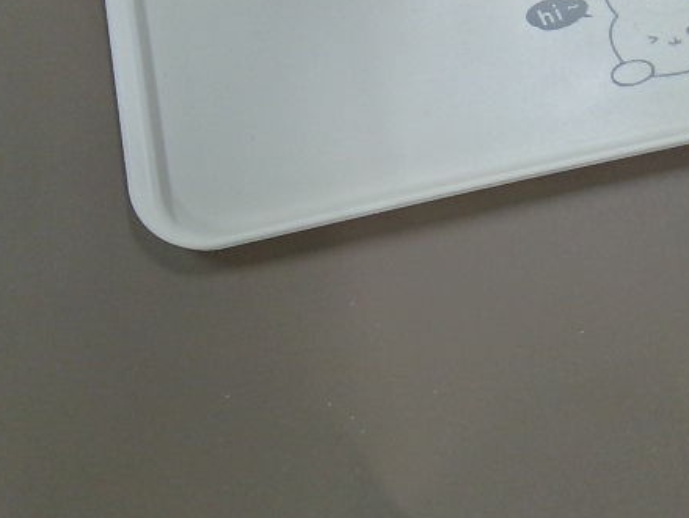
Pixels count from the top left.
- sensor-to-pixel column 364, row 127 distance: 32.7 cm.
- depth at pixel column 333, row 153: 32.5 cm.
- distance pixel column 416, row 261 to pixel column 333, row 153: 6.2 cm.
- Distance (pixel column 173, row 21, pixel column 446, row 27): 13.0 cm.
